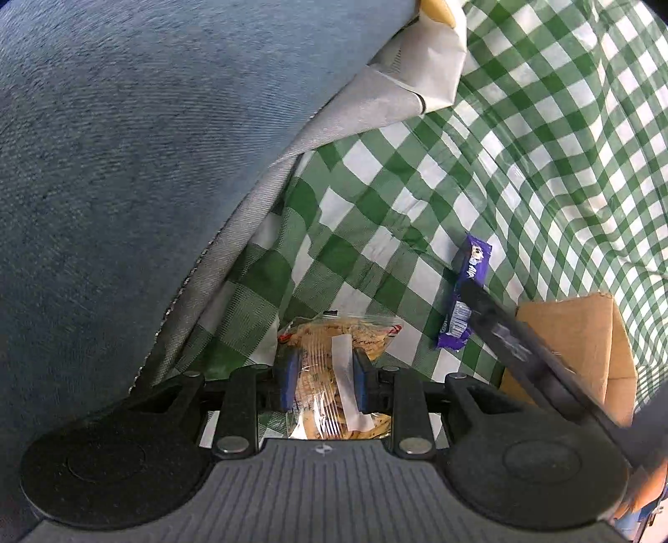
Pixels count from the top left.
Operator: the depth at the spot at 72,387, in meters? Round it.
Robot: 0.05 m
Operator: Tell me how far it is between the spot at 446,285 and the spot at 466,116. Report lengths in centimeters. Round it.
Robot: 25 cm
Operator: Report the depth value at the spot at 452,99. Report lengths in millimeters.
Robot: 249 mm
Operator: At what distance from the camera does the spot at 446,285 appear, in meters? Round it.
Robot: 0.28 m
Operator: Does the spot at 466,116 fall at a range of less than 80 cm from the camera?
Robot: yes
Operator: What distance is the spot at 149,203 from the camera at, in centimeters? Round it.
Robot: 6 cm
